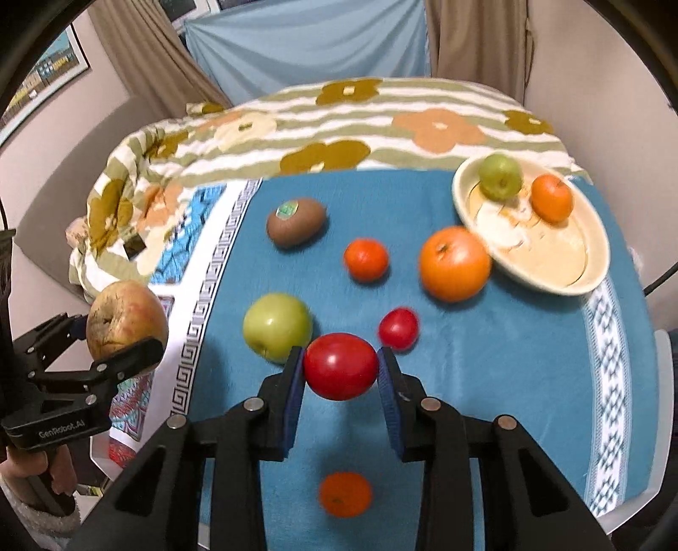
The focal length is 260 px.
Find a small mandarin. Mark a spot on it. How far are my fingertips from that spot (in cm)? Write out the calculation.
Where the fingertips would meet: pixel (342, 361), depth: about 12.9 cm
Small mandarin: pixel (366, 259), depth: about 21.3 cm
Forward = object depth - fingertip depth = 21.3 - 12.9 = 8.4 cm
Right of the fingertips: about 2.1 cm
Down from the fingertips: about -6.1 cm
Straight-line distance = sqrt(forward^2 + right^2 + down^2) = sqrt(8.4^2 + 2.1^2 + (-6.1)^2) = 10.6 cm
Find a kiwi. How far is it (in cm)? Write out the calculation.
Pixel: (296, 222)
Opposite edges: (267, 235), (326, 208)
Size in pixels = sqrt((326 - 267)^2 + (235 - 208)^2) = 65 px
Real size: about 6.6 cm
Depth = focal length * real size / size in pixels = 260 * 6.6 / 65 = 26.4 cm
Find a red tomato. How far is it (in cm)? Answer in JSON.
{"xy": [341, 372], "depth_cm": 10.3}
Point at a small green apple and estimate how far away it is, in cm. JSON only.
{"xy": [500, 176], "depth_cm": 21.7}
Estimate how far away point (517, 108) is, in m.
0.683
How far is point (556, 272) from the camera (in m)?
0.195
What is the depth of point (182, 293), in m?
0.269
